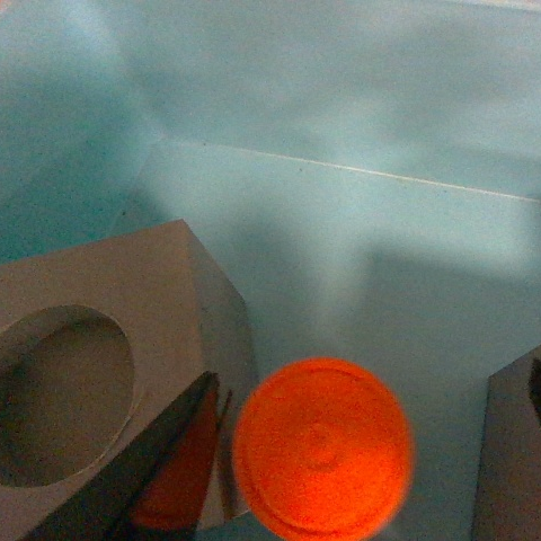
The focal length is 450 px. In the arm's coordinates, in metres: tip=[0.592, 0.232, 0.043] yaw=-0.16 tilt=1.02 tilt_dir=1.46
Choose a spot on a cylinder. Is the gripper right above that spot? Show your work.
Cylinder: pixel (321, 443)
Spot straight below the gripper: (354, 394)
Offset right in the image: about -0.008 m
Offset up in the image: about -0.012 m
Image right, in the arm's axes = (cos(yaw), sin(yaw)) = (cos(-0.16), sin(-0.16)) = (0.987, -0.159)
Image up, in the arm's axes = (-sin(yaw), cos(yaw)) = (0.159, 0.987)
Move = offset right * image right + offset up * image up = -0.008 * (0.987, -0.159) + (-0.012) * (0.159, 0.987) = (-0.010, -0.011) m
New position = tip + move = (0.592, 0.232) + (-0.010, -0.011) = (0.582, 0.221) m
Distance to move = sqrt((-0.010)^2 + (-0.011)^2) = 0.015 m
Lined up (within 0.02 m)? 0.015 < 0.02, so yes
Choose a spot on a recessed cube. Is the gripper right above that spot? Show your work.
Recessed cube: pixel (72, 361)
Spot straight below the gripper: (354, 394)
Offset right in the image: about -0.086 m
Offset up in the image: about 0.012 m
Image right, in the arm's axes = (cos(yaw), sin(yaw)) = (cos(-0.16), sin(-0.16)) = (0.987, -0.159)
Image up, in the arm's axes = (-sin(yaw), cos(yaw)) = (0.159, 0.987)
Move = offset right * image right + offset up * image up = -0.086 * (0.987, -0.159) + 0.012 * (0.159, 0.987) = (-0.083, 0.026) m
New position = tip + move = (0.592, 0.232) + (-0.083, 0.026) = (0.509, 0.258) m
Distance to move = sqrt((-0.083)^2 + 0.026^2) = 0.087 m
Lined up (within 0.02 m)? 0.087 >= 0.02, so no
